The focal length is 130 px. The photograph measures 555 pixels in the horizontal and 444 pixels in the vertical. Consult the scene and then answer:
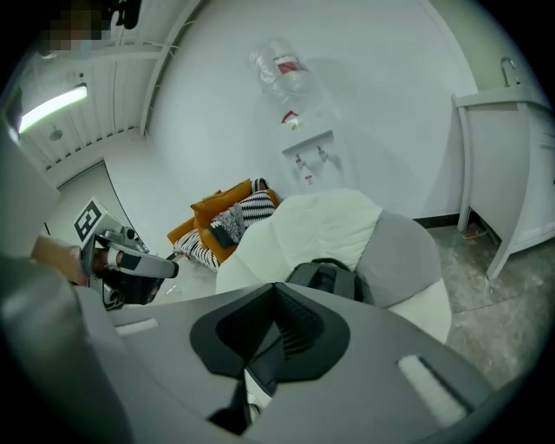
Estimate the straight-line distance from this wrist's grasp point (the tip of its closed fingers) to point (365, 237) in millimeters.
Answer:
414

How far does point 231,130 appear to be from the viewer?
984mm

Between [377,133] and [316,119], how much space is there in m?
0.416

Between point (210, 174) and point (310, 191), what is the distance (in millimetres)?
1301

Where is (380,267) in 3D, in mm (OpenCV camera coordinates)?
(307, 144, 318)

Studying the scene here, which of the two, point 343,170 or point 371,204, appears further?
point 343,170

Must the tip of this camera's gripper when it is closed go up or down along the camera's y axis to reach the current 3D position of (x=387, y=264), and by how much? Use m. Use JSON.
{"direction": "down", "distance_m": 0.077}

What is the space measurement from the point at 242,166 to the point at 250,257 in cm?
86.7

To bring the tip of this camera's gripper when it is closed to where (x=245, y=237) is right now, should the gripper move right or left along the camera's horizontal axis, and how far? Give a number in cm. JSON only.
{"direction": "left", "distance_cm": 15.7}

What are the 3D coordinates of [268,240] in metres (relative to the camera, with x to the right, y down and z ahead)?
(-0.044, 0.103, 0.622)

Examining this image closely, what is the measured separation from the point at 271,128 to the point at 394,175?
855mm

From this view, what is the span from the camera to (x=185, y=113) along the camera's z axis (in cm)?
110.7

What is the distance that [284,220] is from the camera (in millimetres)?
588

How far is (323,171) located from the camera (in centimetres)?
55.5

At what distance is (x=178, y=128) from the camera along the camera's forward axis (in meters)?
1.294

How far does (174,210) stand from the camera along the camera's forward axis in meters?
2.287

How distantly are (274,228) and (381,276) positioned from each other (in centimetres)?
47.1

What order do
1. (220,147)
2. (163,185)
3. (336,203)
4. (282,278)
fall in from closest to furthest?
(336,203) < (282,278) < (220,147) < (163,185)

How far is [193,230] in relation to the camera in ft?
5.801

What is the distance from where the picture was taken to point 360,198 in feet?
1.346

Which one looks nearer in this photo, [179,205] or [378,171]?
[378,171]

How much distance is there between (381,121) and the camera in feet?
1.600

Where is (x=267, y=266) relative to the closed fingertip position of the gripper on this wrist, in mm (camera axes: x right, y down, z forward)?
(-41, 174, 495)

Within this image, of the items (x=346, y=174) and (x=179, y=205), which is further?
(x=179, y=205)

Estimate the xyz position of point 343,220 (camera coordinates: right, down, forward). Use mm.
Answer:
(232, 5, 427)

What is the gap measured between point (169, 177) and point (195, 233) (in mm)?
1598

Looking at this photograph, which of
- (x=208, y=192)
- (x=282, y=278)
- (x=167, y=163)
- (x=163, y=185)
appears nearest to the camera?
(x=282, y=278)
